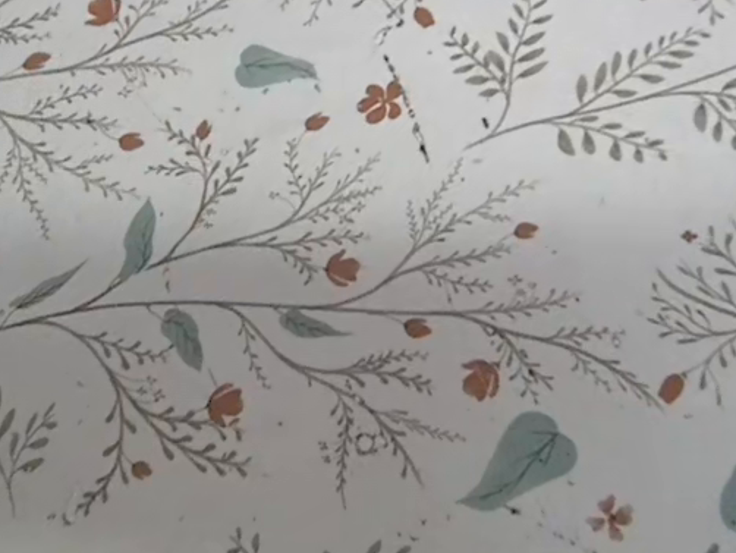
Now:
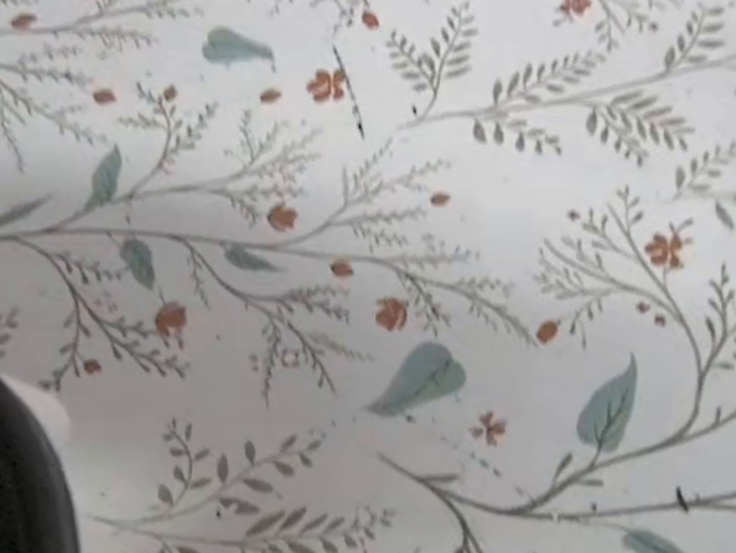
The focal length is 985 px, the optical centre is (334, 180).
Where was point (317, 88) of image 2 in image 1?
[369, 107]
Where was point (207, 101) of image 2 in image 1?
[245, 136]
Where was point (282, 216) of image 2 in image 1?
[342, 267]
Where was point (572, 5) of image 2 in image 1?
out of view
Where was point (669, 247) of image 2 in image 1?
out of view
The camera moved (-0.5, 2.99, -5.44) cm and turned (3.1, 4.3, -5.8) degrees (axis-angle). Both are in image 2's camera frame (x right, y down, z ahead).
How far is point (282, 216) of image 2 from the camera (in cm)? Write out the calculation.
Same point in image 1: (342, 267)
Lens distortion: small
With the camera's turn undone = (342, 267) rotated by (-3.1, -4.3, 5.8) degrees = (256, 318)
Shift in y = 318 − 216 = 102 px
Pixels from centre = 318 − 180 = 138 px
Depth = (focal length × move down − pixels from centre × move ahead) / shift = (985 × 2.99 − 138 × (-5.44)) / 102 = (2945.15 − (-750.72)) / 102 = 3695.87 / 102 = 36.2 cm
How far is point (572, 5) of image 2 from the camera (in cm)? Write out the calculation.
Same point in image 1: out of view, so can't triangulate
Estimated depth ≈ 41.2 cm
